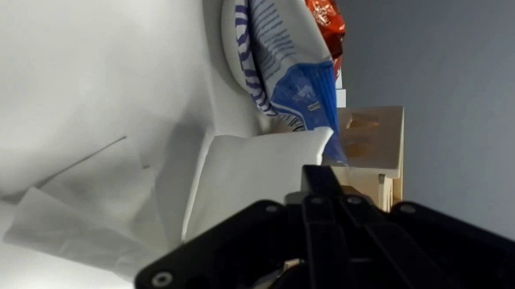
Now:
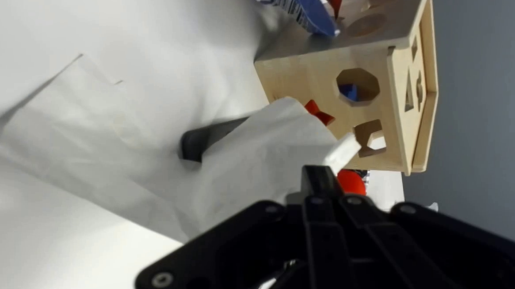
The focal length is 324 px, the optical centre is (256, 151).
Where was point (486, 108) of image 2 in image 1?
[424, 198]
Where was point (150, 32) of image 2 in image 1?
[169, 142]
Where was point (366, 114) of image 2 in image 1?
hidden
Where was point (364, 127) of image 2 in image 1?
hidden
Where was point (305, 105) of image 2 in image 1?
hidden
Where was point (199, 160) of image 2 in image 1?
hidden
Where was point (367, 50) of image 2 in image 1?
[359, 174]
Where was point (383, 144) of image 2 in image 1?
hidden
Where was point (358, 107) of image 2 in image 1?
hidden
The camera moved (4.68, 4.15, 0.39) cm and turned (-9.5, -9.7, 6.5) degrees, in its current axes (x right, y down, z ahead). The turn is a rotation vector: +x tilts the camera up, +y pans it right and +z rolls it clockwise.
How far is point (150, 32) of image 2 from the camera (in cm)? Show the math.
In image 1: (169, 142)
Lens distortion: small
Corrected for the turn = (169, 142) rotated by (9.5, 9.7, -6.5) degrees = (221, 95)
Disparity in x = 221 - 150 = 71 px
Pixels from centre = 221 - 256 = -35 px
Depth = (focal length × move right - pixels from centre × move ahead) / disparity = (324 × 4.68 - (-35) × 0.39) / 71 = (1516.32 - (-13.65)) / 71 = 1529.97 / 71 = 21.5 cm
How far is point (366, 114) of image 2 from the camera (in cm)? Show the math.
In image 1: hidden, so can't triangulate
Depth ≈ 29.9 cm
